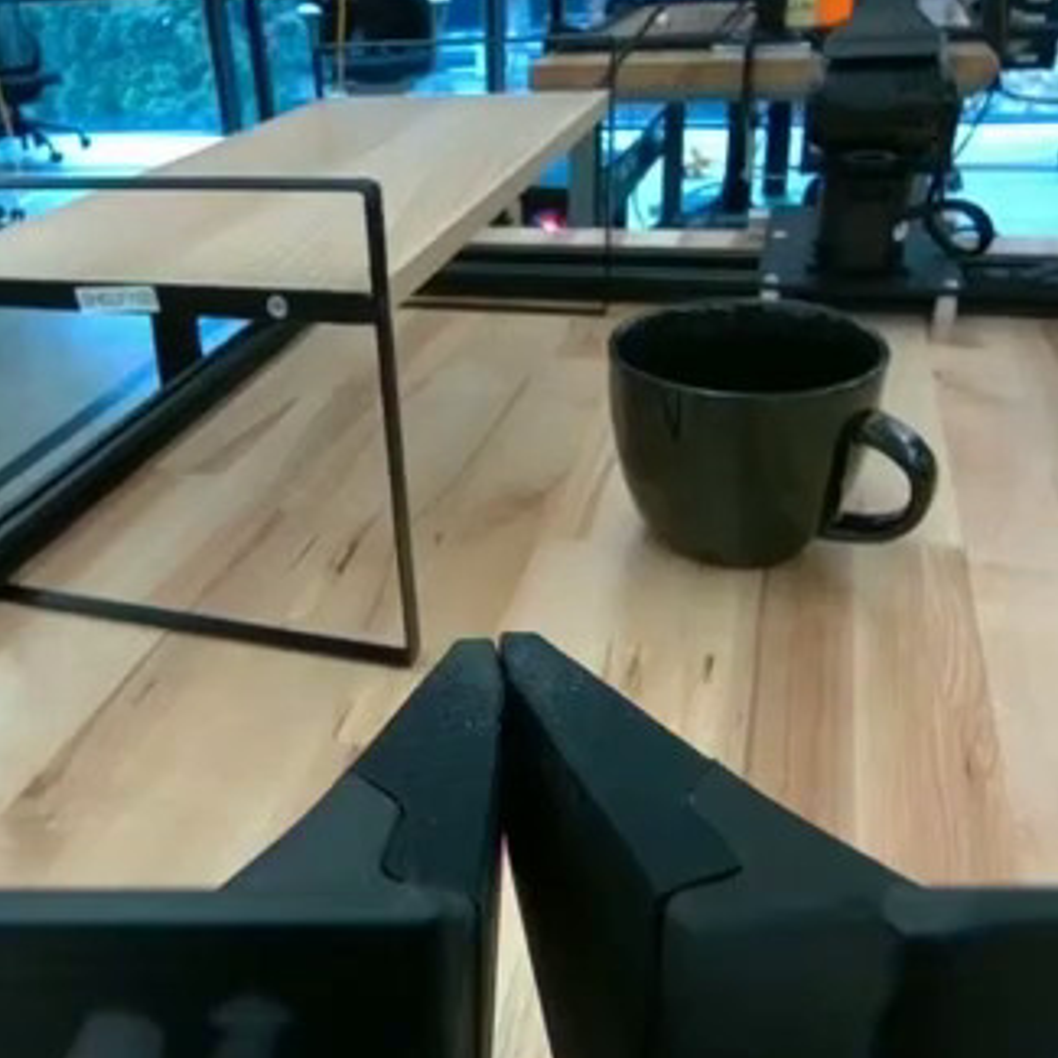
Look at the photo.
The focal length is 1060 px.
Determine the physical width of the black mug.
10.0 cm
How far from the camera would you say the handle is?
40.3 cm
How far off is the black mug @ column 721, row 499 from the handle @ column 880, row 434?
6.4 cm
